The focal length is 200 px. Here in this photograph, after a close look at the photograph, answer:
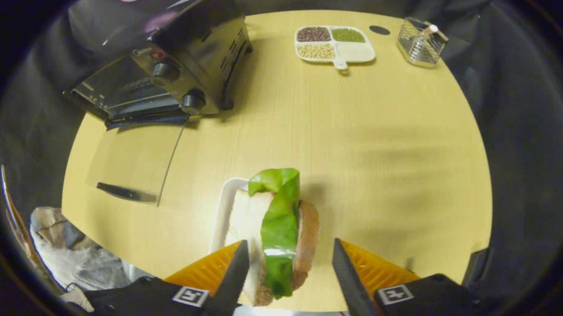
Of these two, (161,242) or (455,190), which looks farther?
(161,242)

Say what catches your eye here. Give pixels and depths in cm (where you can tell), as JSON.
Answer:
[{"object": "holder", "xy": [421, 42], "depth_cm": 26.0}, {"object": "toaster oven", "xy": [186, 60], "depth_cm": 20.4}, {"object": "divided tray", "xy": [335, 43], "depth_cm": 34.7}, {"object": "sandwich", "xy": [277, 231]}]

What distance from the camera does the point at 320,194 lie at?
0.264m

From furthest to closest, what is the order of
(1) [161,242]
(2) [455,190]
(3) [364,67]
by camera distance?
(3) [364,67], (1) [161,242], (2) [455,190]

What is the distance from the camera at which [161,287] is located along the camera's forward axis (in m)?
0.062

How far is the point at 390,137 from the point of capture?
273mm

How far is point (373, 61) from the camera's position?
0.325 m

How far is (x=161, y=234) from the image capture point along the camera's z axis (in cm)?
28.1

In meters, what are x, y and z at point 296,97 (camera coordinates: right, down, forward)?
(0.023, -0.115, 0.318)

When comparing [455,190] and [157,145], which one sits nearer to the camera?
[455,190]

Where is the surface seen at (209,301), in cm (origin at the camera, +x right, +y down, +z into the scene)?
(-3.3, 7.0, 6.0)

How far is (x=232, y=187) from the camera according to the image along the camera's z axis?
10.42 inches

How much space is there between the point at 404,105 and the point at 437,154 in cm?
11.1

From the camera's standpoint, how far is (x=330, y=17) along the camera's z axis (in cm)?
40.8

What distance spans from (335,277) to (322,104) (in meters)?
0.301

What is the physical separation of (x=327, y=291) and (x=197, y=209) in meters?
0.241

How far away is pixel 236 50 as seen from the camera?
0.340m

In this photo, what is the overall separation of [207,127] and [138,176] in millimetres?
186
